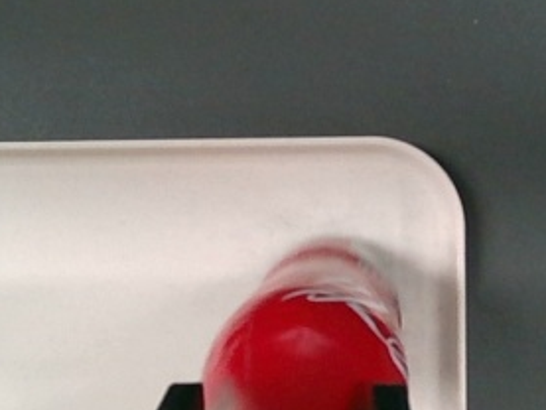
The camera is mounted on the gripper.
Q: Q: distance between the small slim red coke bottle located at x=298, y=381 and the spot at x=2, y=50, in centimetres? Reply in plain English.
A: Approximately 22.0 centimeters.
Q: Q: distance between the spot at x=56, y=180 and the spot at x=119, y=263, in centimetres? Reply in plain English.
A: Approximately 4.3 centimeters.
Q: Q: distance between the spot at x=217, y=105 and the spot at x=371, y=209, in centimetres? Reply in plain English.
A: Approximately 7.4 centimeters.
